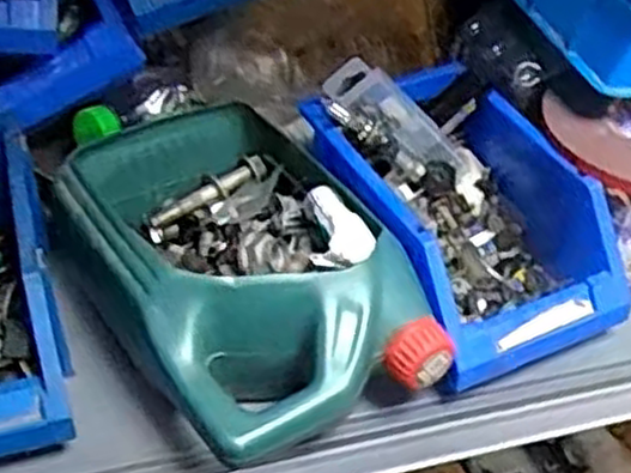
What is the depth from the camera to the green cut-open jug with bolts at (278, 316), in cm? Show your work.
Edges: (137, 126), (328, 427)
Actual span parallel to the image plane ≈ 25.3 cm
Apparent span = √((328 − 137)² + (427 − 126)²) = 356 px
Focal length ≈ 930 px
Distance from the camera = focal length × actual span ÷ apparent span = 930 × 25.3 ÷ 356 = 66.1 cm
